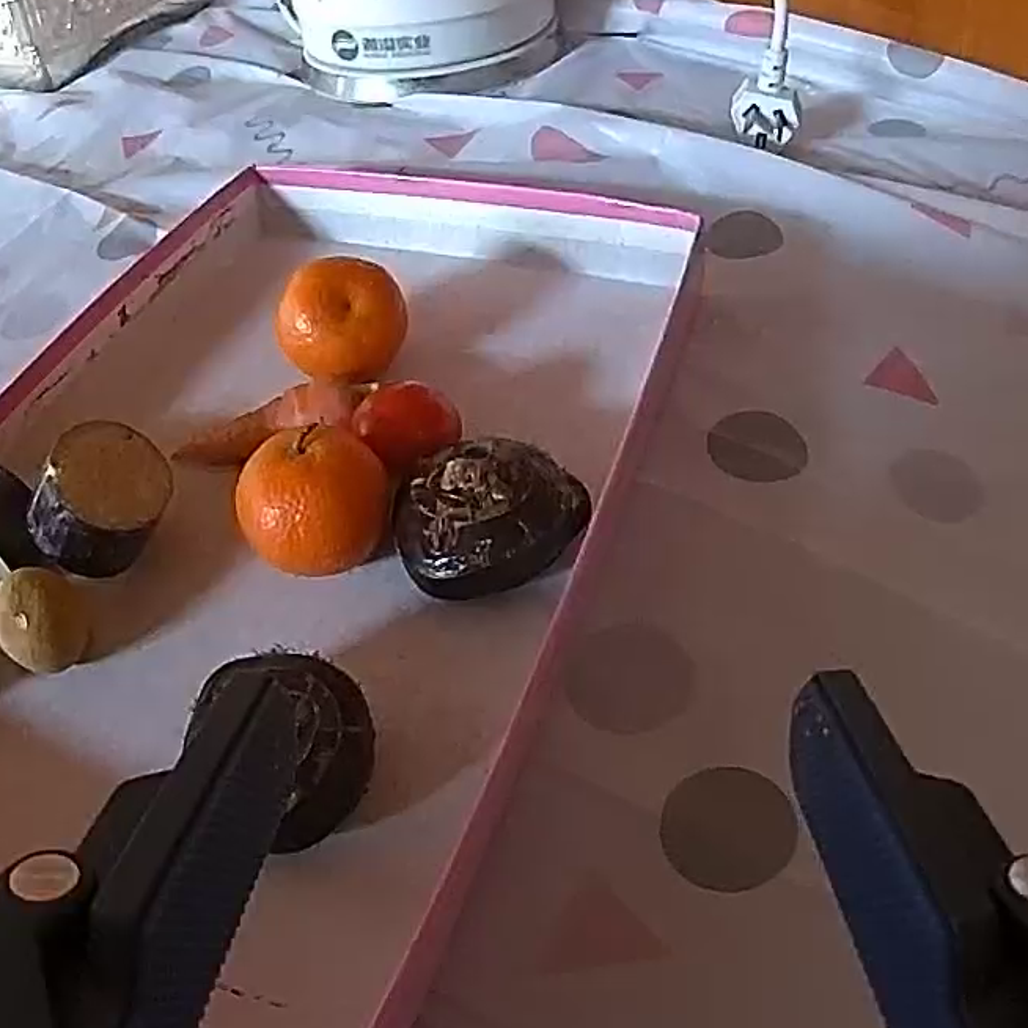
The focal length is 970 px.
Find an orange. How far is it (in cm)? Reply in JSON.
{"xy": [312, 489], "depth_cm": 22.9}
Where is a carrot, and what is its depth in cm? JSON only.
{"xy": [312, 396], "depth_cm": 27.2}
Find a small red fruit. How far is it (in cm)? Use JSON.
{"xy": [407, 417], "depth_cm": 26.1}
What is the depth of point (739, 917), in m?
0.180
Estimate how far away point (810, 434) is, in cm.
28.6
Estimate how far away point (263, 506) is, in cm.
22.9
